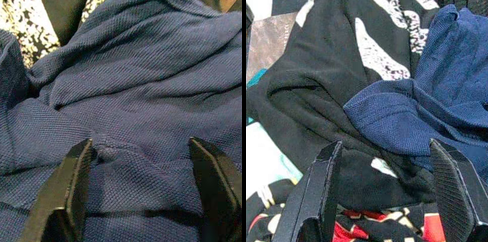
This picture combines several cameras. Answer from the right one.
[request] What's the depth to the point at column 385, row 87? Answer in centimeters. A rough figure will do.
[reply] 18
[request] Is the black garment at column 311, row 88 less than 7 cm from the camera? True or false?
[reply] False
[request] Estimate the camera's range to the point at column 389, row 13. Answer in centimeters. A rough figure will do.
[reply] 22
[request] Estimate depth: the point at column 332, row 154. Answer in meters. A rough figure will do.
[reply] 0.09
